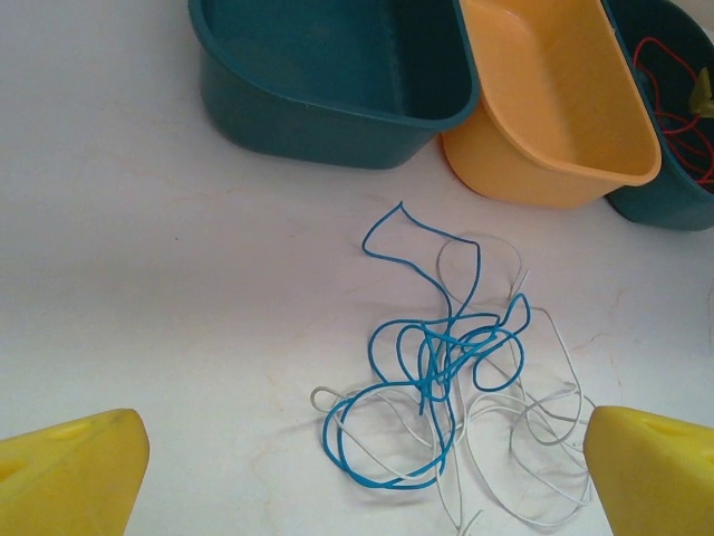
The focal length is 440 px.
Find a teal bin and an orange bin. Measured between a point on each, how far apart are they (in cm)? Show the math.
Teal bin: pixel (314, 112), depth ≈ 21.2 cm
Orange bin: pixel (524, 168), depth ≈ 27.4 cm
Difference in the image plane ≈ 12.7 cm
Depth difference = 27.4 - 21.2 = 6.2 cm
Total distance = √(difference in the image plane² + depth difference²) = √(12.7² + 6.2²) = 14.1 cm
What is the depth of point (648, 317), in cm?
34.8
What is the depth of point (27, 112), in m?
0.216
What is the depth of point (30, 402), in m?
0.175
